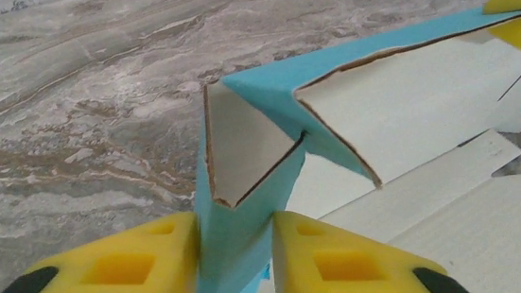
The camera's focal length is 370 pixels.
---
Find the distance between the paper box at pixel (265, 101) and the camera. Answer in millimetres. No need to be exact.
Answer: 74 mm
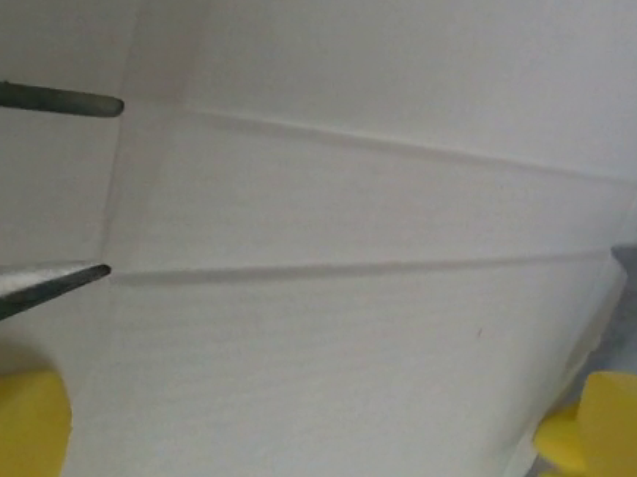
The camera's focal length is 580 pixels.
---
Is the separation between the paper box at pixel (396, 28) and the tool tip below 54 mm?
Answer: Nope
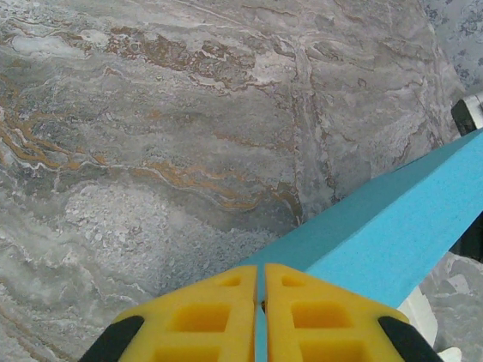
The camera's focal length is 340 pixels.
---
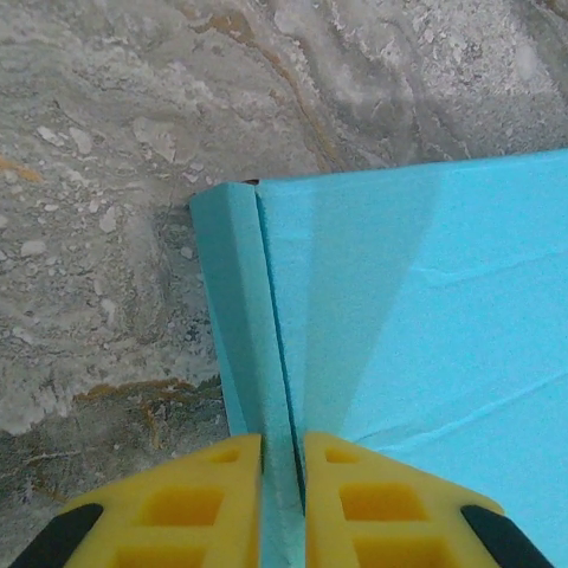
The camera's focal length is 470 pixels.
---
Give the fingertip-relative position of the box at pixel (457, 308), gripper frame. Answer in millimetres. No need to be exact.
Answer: Right: 42 mm, up: 20 mm, forward: 27 mm
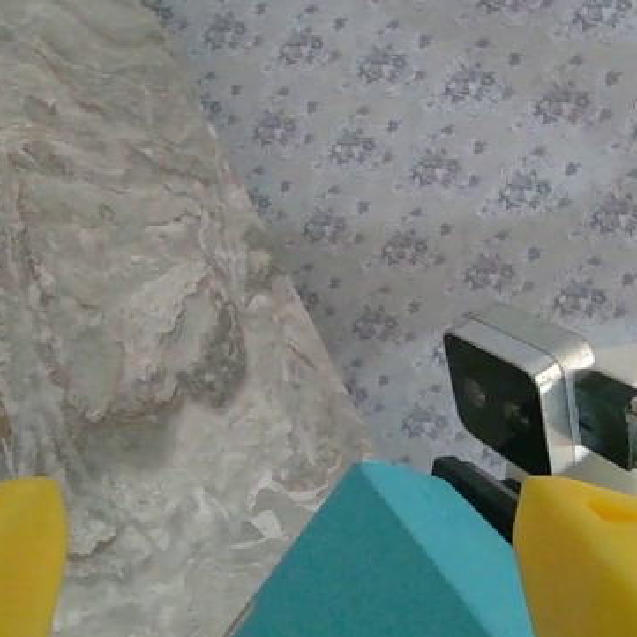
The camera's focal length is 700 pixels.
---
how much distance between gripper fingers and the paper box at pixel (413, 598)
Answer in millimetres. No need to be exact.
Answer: 79 mm
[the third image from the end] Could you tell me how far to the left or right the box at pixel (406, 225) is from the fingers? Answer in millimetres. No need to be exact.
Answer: Right: 61 mm
